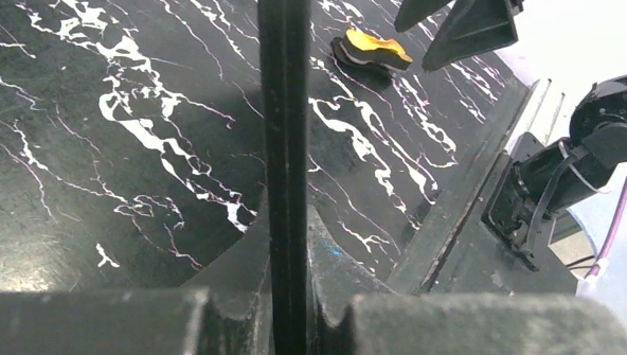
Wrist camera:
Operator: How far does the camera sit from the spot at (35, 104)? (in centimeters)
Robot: 25.1
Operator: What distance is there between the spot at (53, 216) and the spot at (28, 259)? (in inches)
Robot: 1.0
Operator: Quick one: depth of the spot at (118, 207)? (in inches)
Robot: 9.8
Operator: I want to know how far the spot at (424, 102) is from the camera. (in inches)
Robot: 19.0
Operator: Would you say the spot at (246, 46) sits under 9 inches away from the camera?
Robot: No
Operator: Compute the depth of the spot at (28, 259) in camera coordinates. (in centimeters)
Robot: 21.2
